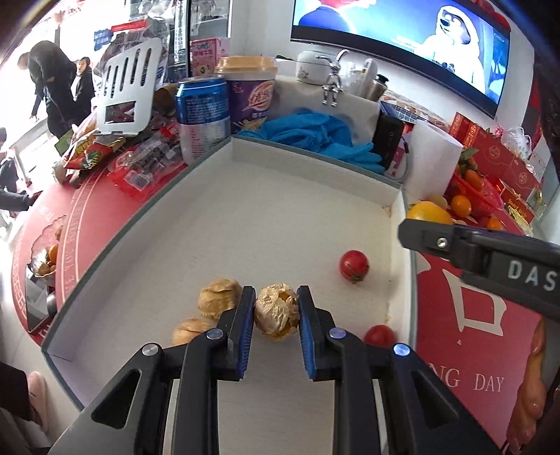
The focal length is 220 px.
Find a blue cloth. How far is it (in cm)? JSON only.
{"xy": [319, 133], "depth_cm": 24.9}
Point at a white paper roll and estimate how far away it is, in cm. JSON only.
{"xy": [434, 151], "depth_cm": 21.1}
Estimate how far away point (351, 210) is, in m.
0.214
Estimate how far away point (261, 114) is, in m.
0.247
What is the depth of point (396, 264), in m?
0.165
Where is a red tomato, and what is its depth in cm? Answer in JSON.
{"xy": [352, 266], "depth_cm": 15.2}
